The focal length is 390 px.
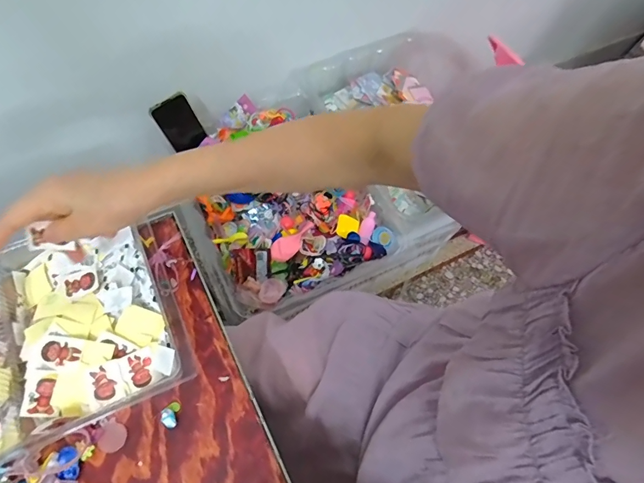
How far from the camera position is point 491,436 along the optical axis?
0.245 metres

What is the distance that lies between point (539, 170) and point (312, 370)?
37.5 centimetres

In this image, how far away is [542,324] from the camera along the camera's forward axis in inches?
8.83

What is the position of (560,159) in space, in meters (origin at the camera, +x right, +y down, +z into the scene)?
(0.125, -0.044, 0.217)

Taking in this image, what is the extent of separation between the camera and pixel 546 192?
0.735 feet

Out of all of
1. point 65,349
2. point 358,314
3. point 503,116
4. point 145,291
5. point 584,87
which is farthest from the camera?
point 358,314

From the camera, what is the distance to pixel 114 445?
0.361 meters

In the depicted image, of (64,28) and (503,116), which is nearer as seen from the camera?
(503,116)

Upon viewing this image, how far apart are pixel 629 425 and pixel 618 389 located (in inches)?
0.66

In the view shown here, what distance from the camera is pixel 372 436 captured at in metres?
0.424

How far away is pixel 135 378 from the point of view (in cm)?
35.9

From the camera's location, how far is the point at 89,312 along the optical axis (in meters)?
0.374

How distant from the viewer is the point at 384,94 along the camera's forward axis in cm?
93.8

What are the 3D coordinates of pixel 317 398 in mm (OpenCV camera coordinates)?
(-7, 196, 485)

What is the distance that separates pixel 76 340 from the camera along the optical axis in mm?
350

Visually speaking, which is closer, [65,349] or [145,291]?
[65,349]

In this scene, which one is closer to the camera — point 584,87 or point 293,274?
point 584,87

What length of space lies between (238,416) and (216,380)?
4.3 cm

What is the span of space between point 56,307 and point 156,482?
19.8 centimetres

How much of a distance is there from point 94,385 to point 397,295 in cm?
87.1

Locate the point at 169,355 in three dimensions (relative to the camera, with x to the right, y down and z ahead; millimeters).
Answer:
(-146, 109, 360)

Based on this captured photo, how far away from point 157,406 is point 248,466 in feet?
0.357

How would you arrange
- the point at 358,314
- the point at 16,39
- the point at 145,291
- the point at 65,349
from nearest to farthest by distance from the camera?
1. the point at 65,349
2. the point at 145,291
3. the point at 358,314
4. the point at 16,39
